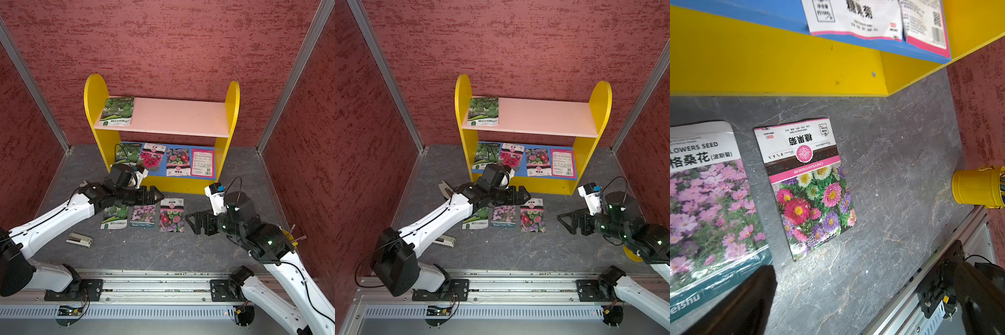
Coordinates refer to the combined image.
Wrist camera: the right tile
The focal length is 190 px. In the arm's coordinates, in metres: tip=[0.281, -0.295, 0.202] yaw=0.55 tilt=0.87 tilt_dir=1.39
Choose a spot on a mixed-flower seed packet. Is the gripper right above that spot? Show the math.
Mixed-flower seed packet: pixel (811, 188)
Where the gripper would land: (772, 224)
Offset right in the image ≈ 0.051 m
Offset up in the image ≈ 0.044 m
Image right, in the arm's axes = (cos(yaw), sin(yaw)) = (cos(0.55), sin(0.55)) = (0.853, 0.523)
Image up, in the arm's axes = (-sin(yaw), cos(yaw)) = (-0.523, 0.853)
Move = offset right * image right + offset up * image up = 0.051 * (0.853, 0.523) + 0.044 * (-0.523, 0.853) = (0.020, 0.064) m
New position = tip + move = (0.281, -0.295) + (0.020, 0.064) = (0.301, -0.231) m
Distance to move = sqrt(0.020^2 + 0.064^2) = 0.067 m
Lined up (within 0.02 m)? 0.067 >= 0.02, so no
